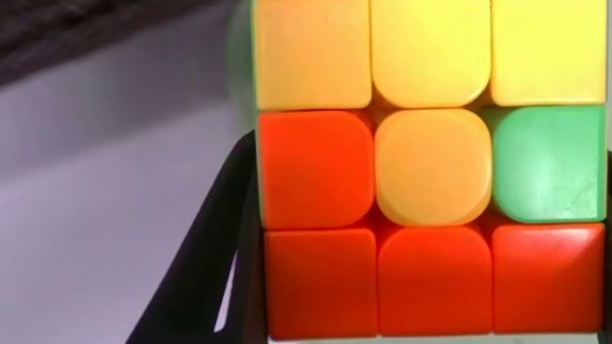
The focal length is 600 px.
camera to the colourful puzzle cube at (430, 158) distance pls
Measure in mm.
Approx. 105mm
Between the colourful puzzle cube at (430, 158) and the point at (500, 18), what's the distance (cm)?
Approx. 3cm
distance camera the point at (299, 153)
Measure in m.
Approx. 0.11m
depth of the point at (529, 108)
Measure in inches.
Approx. 4in
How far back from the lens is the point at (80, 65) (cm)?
Approx. 30cm
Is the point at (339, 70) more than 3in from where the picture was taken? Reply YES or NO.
YES
